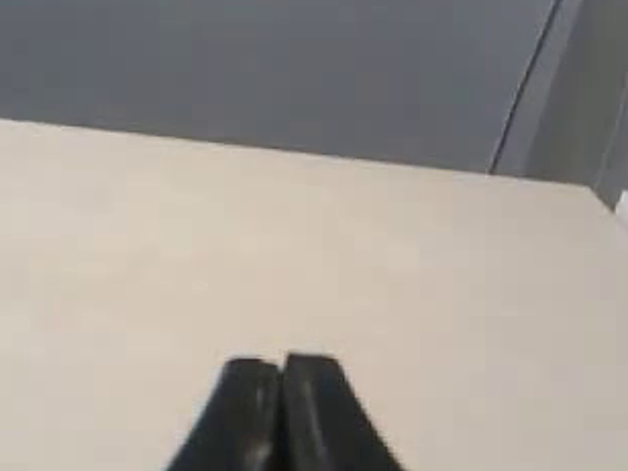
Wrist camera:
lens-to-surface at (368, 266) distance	59.1 cm
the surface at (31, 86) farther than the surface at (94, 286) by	39.7 cm
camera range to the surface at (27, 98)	92.2 cm
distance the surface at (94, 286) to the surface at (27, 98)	45.9 cm
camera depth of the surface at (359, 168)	71.0 cm
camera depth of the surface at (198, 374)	47.2 cm
